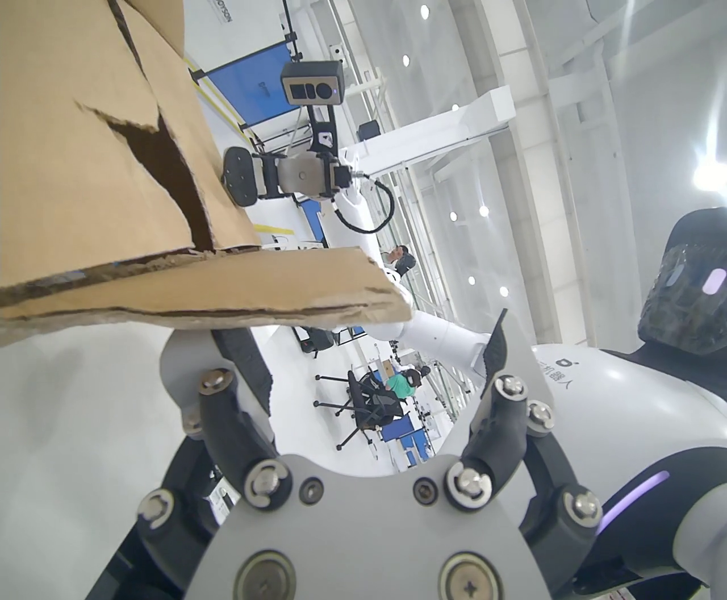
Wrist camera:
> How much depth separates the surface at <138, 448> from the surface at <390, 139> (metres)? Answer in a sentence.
The surface at <390, 139> is farther by 5.71 meters.
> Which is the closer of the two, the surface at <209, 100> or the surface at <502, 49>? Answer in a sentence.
That's the surface at <209, 100>.
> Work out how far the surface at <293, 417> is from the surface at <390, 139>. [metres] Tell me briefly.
About 6.01 meters, straight-line.
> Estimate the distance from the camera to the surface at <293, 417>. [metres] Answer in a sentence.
It's about 2.19 meters away.
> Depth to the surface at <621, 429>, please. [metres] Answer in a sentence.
I'd estimate 0.25 meters.
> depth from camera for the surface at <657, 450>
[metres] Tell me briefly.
Looks like 0.22 meters.
